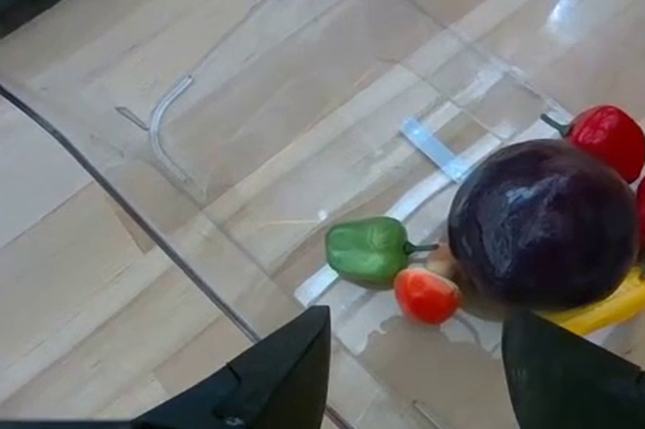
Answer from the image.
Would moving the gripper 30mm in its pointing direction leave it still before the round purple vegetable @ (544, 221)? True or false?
True
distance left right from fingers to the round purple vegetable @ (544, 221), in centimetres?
right 4.8
